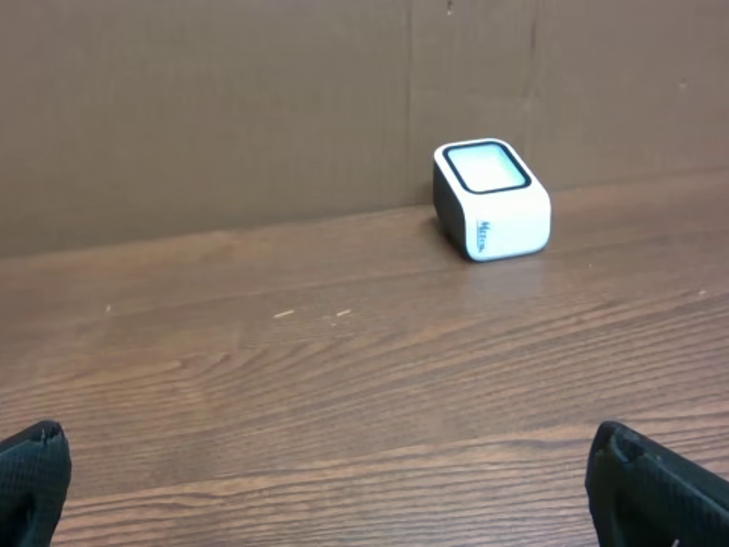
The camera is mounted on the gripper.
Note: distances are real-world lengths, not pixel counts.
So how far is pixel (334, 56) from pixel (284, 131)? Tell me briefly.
Looks like 4.0 inches.
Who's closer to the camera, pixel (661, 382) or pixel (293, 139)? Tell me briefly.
Pixel (661, 382) is in front.
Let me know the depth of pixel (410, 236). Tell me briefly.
Pixel (410, 236) sits about 22.3 inches away.
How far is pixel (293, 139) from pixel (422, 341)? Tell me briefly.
Best guess: 12.5 inches.
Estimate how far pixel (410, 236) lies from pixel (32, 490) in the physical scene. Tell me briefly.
roughly 20.1 inches
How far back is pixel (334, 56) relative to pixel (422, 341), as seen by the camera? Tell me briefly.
Roughly 6.0 inches farther from the camera.
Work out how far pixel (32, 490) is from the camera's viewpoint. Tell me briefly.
Roughly 2.9 inches from the viewpoint.
